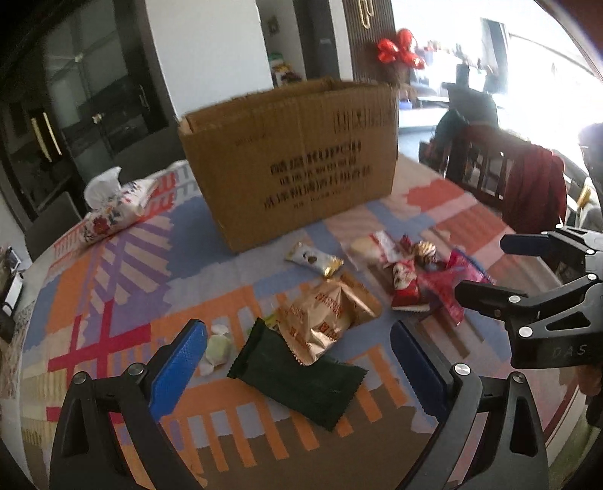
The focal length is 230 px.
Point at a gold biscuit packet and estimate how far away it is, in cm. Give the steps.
Pixel: (338, 305)
Endpoints: (309, 290), (341, 335)
Span in the image = √((341 − 309)² + (335 − 290)²) = 55 px
Actual span ≈ 4.1 cm
Distance = focal length × actual span ÷ span in the image = 230 × 4.1 ÷ 55 = 17.1 cm
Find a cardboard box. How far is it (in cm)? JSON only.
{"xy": [283, 159], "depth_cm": 20.3}
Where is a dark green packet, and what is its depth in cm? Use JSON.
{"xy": [319, 390], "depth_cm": 14.3}
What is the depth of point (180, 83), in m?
0.889
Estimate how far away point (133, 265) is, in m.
0.287
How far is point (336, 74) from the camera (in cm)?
215.0
